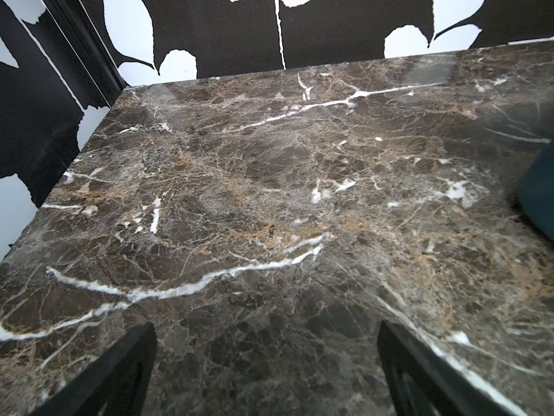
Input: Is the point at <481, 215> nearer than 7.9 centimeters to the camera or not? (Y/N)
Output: N
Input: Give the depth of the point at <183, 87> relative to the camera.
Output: 34.9 centimeters
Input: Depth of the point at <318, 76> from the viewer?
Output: 33.3 centimeters
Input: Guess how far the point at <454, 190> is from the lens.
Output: 20.2 centimeters
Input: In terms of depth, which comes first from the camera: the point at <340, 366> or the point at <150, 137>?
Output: the point at <340, 366>
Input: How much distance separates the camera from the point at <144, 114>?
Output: 31.3 centimeters
